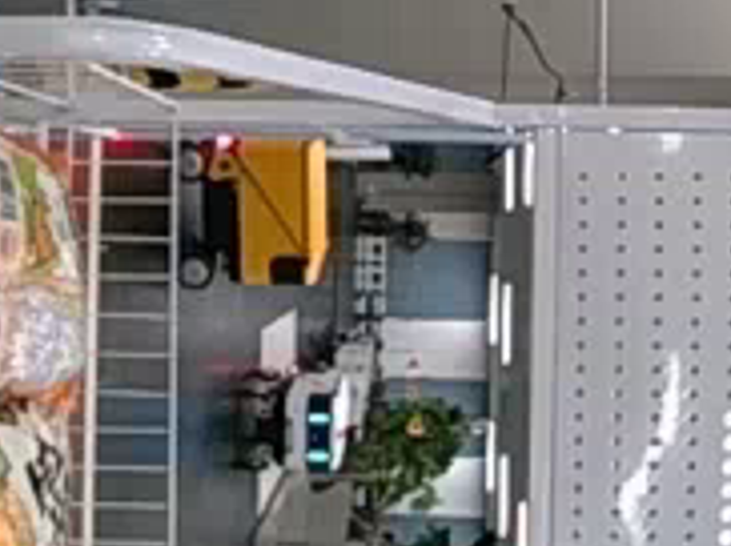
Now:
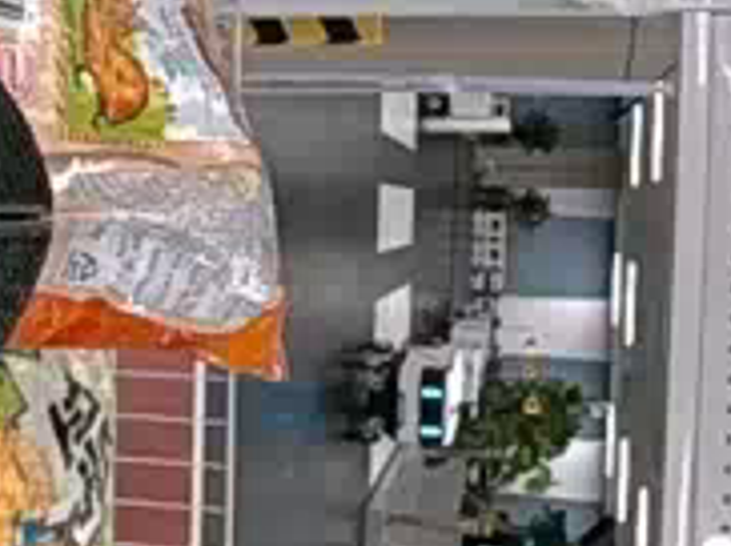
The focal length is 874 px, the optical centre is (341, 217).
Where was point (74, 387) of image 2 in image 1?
[42, 445]
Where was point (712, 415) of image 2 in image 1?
[565, 445]
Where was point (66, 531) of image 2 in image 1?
out of view
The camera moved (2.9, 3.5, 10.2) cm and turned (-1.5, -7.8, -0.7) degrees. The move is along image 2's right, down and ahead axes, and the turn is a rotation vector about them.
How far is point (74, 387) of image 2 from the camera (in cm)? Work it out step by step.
In image 1: (42, 445)
Lens distortion: small
Without the rotation = (42, 445) rotated by (1.5, 7.8, 0.7) degrees = (169, 410)
Shift in x = 169 - 74 = 95 px
Pixels from centre = 169 - 341 = -172 px
Depth = (focal length × move right - pixels from centre × move ahead) / shift = (874 × 2.9 - (-172) × 10.2) / 95 = (2534.6 - (-1754.4)) / 95 = 4289 / 95 = 45.1 cm
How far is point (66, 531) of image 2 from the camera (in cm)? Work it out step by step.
In image 1: out of view, so can't triangulate
Depth ≈ 42.8 cm
